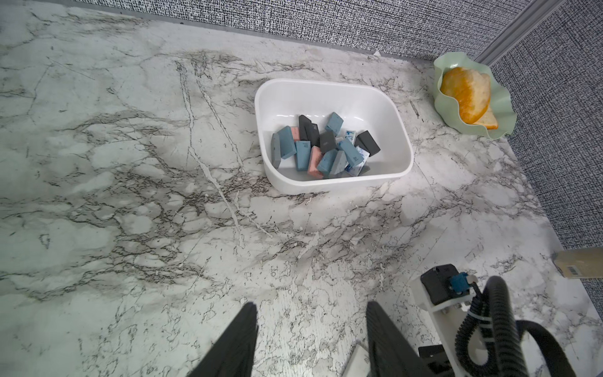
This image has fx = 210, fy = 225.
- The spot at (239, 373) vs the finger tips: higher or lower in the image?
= lower
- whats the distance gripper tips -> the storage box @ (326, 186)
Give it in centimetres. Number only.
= 20.1
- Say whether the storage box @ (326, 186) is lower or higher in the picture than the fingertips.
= higher
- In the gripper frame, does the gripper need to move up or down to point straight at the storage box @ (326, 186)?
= down
